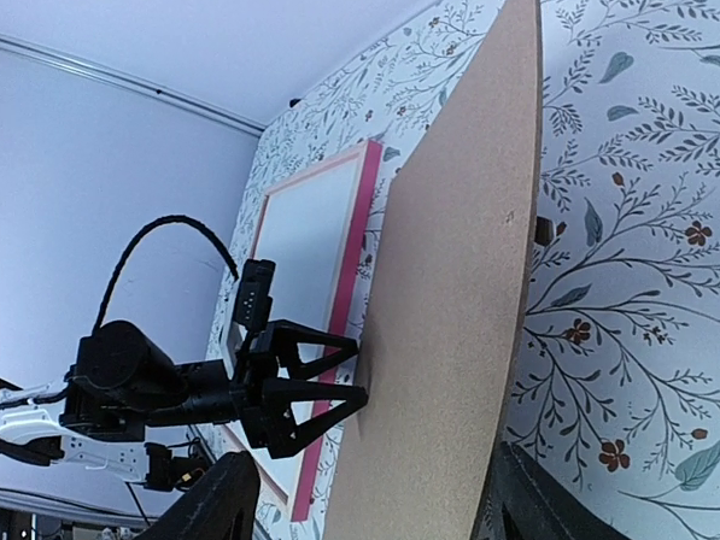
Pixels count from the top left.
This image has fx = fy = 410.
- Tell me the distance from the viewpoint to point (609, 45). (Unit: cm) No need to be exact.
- 23 centimetres
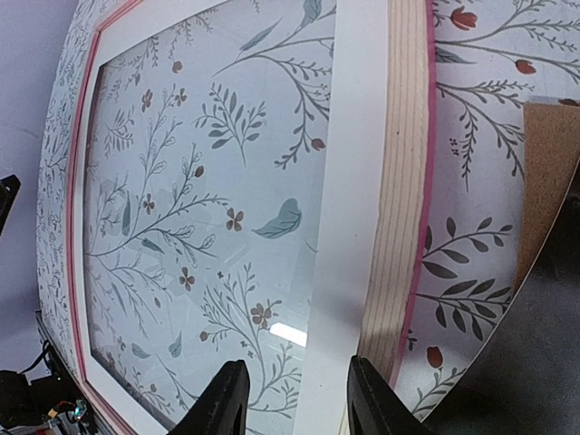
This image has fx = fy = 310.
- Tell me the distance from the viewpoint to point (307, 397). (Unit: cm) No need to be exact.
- 13 centimetres
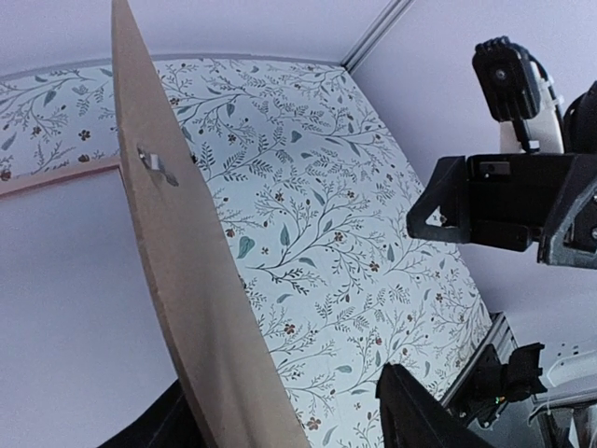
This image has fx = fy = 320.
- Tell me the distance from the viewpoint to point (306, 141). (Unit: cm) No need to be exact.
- 53 centimetres
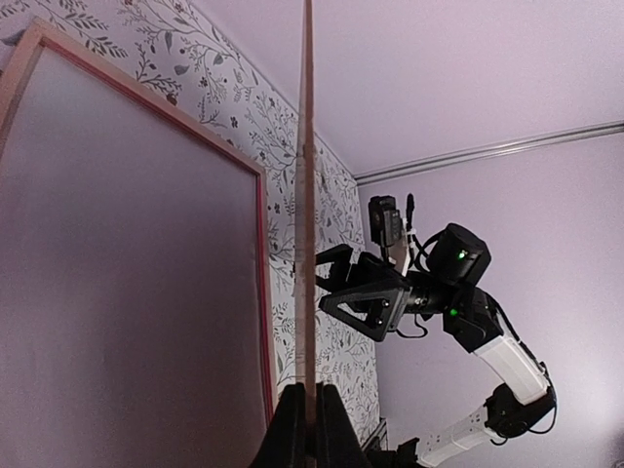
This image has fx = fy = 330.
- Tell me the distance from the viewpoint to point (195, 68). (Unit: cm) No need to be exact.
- 36 centimetres
